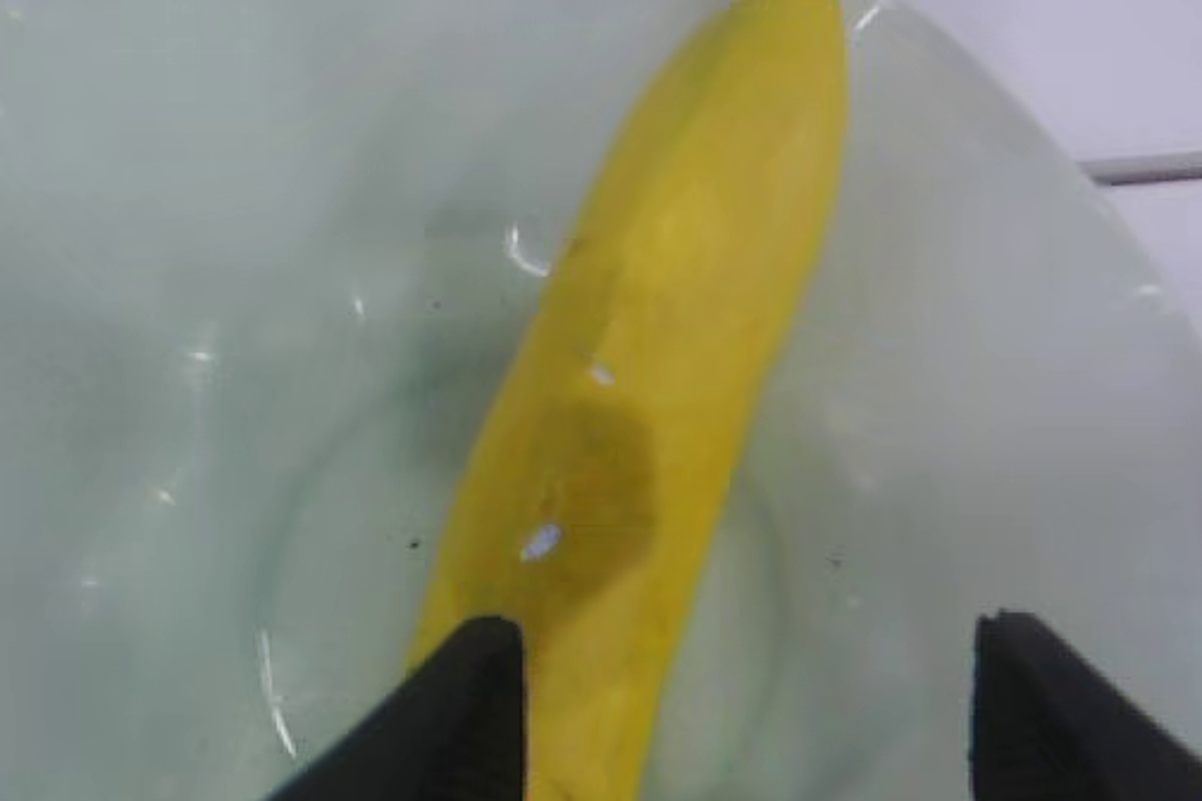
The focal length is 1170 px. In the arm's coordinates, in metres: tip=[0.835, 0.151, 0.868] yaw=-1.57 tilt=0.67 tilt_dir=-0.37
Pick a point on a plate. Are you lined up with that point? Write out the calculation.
Plate: pixel (184, 385)
Going straight down, the gripper lands at: (655, 696)
Error right in the picture ≈ -0.070 m
Error up in the picture ≈ 0.047 m
Picture right, in the arm's axes = (cos(yaw), sin(yaw)) = (cos(-1.57), sin(-1.57)) = (0.001, -1.000)
Picture up, in the arm's axes = (-sin(yaw), cos(yaw)) = (1.000, 0.001)
Move = error right * picture right + error up * picture up = -0.070 * (0.001, -1.000) + 0.047 * (1.000, 0.001) = (0.047, 0.070) m
Goal = tip + move = (0.835, 0.151) + (0.047, 0.070) = (0.882, 0.221) m
Length of the move = sqrt(0.047^2 + 0.070^2) = 0.084 m
Lined up (within 0.02 m)? 0.084 >= 0.02, so no
